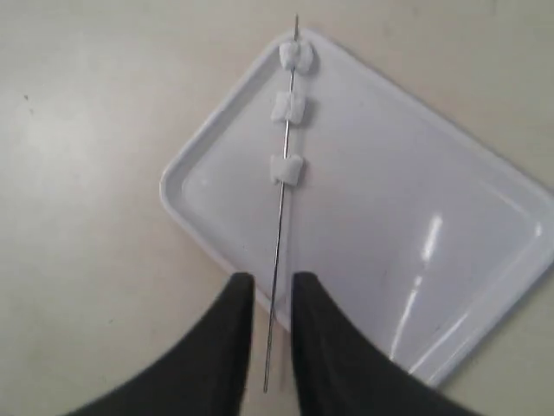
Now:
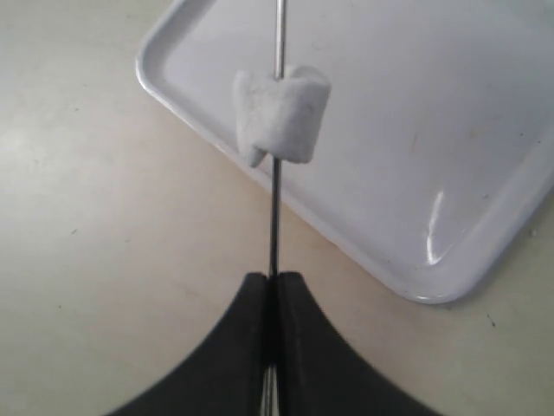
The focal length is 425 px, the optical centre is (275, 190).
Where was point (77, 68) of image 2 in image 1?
[107, 183]
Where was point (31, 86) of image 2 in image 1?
[70, 195]
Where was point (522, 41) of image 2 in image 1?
[477, 198]
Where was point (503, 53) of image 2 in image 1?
[459, 207]
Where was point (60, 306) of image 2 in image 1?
[102, 384]
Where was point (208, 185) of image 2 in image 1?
[215, 296]
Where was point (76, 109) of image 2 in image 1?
[108, 219]
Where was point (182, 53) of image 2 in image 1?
[193, 177]
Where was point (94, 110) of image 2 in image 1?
[123, 222]
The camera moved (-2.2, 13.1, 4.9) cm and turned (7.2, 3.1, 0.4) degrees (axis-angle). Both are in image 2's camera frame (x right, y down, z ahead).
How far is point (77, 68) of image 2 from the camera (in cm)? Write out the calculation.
Match in image 1: (107, 183)
Lens distortion: small
Without the rotation = (107, 183) rotated by (-7.2, -3.1, -0.4) degrees = (79, 238)
Parallax in y = 238 - 68 = 170 px
Pixels from centre = 238 - 190 = 48 px
Depth = (focal length * move down - pixels from centre * move ahead) / parallax = (425 * 13.1 - 48 * 4.9) / 170 = (5567.5 - 235.2) / 170 = 5332.3 / 170 = 31.4 cm
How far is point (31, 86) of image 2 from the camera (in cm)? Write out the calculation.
Match in image 1: (70, 195)
Lens distortion: small
Without the rotation = (70, 195) rotated by (-7.2, -3.1, -0.4) degrees = (39, 251)
Parallax in y = 251 - 86 = 165 px
Pixels from centre = 251 - 190 = 61 px
Depth = (focal length * move down - pixels from centre * move ahead) / parallax = (425 * 13.1 - 61 * 4.9) / 165 = (5567.5 - 298.9) / 165 = 5268.6 / 165 = 31.9 cm
